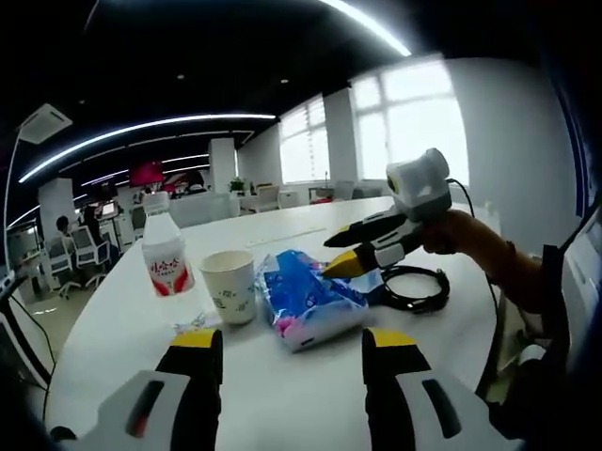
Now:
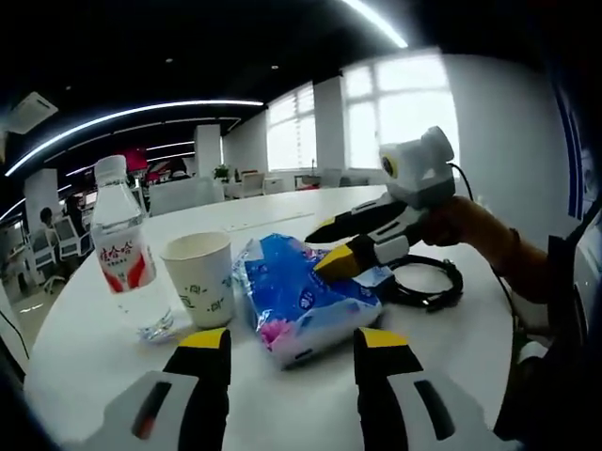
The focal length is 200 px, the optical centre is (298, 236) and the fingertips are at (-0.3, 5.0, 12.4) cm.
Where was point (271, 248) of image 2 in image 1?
[285, 262]
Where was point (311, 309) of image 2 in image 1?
[314, 306]
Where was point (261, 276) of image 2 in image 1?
[276, 284]
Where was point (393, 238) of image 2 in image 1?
[391, 245]
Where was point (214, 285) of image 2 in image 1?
[242, 291]
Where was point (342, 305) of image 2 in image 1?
[338, 304]
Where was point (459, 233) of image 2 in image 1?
[454, 244]
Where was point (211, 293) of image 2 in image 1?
[239, 297]
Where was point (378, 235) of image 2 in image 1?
[379, 243]
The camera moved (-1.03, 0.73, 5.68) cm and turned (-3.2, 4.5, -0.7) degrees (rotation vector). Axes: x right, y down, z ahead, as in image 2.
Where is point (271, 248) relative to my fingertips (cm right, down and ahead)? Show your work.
Same point in image 1: (285, 262)
Lens distortion: small
With the camera's turn undone = (285, 262) rotated by (3.2, -4.5, 0.7) degrees = (269, 251)
Parallax in y = 251 - 248 = 3 px, too small to triangulate
Depth ≈ 21.0 cm
Right of the camera = (x - centre x) × depth / focal length = (271 - 298) × 21.0 / 200 = -2.8 cm
Down from the camera = (y - centre y) × depth / focal length = (248 - 236) × 21.0 / 200 = 1.3 cm
From the fingertips = (right, down, depth) - fingertips = (-2.8, 1.3, 21.0) - (-0.3, 5.0, 12.4) = (-2.5, -3.7, 8.6) cm
Would closing now pinch that exact spot? no
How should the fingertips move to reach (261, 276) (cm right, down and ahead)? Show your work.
Same point in image 1: (276, 284)
Lens distortion: small
With the camera's turn undone = (276, 284) rotated by (3.2, -4.5, 0.7) degrees = (260, 272)
Parallax in y = 272 - 276 = -4 px, too small to triangulate
Depth ≈ 20.6 cm
Right of the camera ≈ -4.0 cm
Down from the camera ≈ 4.2 cm
From the fingertips = (right, down, depth) - fingertips = (-4.0, 4.2, 20.6) - (-0.3, 5.0, 12.4) = (-3.7, -0.8, 8.2) cm
Would closing now pinch that exact spot? no
